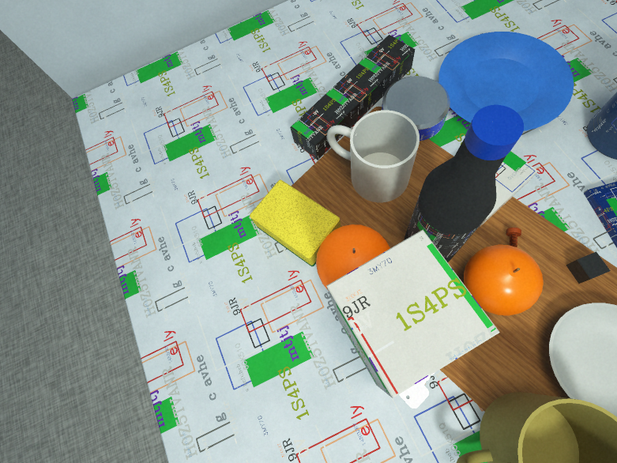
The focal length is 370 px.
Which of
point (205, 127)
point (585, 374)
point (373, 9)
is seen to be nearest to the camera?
point (585, 374)

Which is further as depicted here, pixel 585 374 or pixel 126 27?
pixel 126 27

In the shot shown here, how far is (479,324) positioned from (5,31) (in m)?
0.682

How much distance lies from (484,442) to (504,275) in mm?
161

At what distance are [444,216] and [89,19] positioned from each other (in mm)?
578

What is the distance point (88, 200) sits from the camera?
4.917ft

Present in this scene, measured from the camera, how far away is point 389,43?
511mm

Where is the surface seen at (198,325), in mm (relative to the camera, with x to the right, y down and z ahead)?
(-132, 114, 442)

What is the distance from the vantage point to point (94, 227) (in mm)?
1450

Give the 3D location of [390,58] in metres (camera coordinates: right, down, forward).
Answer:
(0.112, -0.234, 0.501)

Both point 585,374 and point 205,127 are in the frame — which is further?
point 205,127

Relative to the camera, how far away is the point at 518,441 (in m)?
0.283

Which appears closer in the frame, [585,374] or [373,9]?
[585,374]

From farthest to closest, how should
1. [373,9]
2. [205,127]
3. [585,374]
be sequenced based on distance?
1. [373,9]
2. [205,127]
3. [585,374]

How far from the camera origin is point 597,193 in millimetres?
427

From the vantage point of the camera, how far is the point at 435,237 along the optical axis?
0.343m

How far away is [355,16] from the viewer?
1.920 ft

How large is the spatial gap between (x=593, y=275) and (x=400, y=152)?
247mm

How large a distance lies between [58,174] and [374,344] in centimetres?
176.5

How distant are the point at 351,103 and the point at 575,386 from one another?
400 mm

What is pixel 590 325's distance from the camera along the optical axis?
1.263 ft

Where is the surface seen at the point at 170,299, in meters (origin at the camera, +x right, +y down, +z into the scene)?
(-0.172, 0.085, 0.458)

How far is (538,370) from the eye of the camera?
381 millimetres
